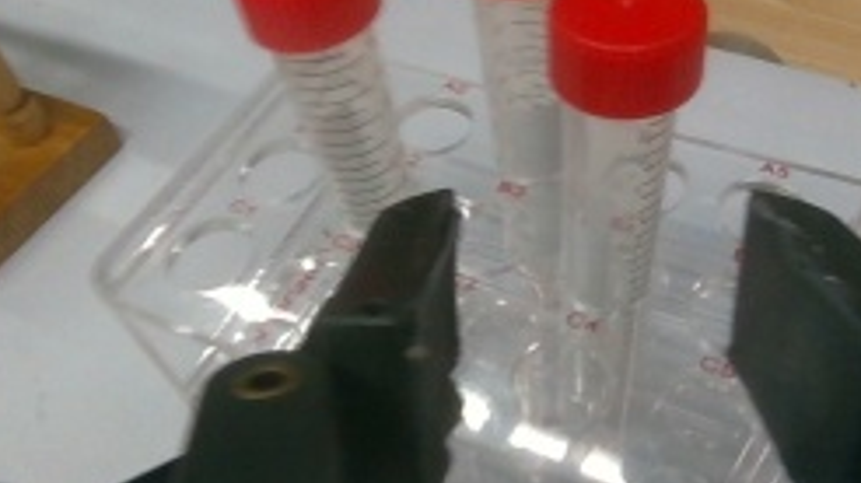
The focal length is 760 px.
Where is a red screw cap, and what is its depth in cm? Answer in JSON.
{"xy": [631, 15], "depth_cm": 9.3}
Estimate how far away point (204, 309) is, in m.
0.14
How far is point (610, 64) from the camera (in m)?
0.09
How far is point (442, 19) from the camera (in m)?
0.31
